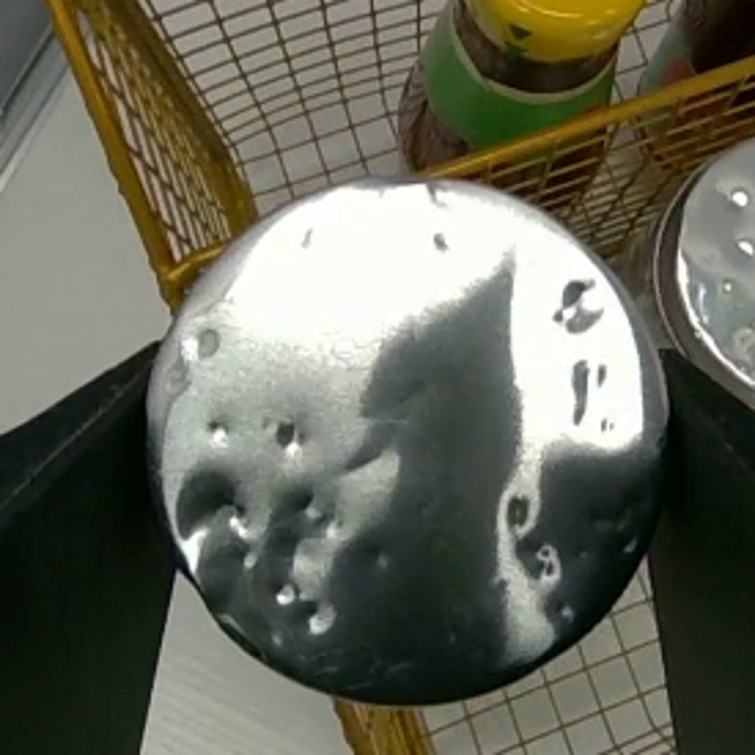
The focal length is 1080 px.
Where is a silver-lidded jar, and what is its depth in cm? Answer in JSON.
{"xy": [404, 404], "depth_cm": 11.1}
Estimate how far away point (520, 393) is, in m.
0.11
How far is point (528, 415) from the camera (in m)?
0.11
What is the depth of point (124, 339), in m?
0.39
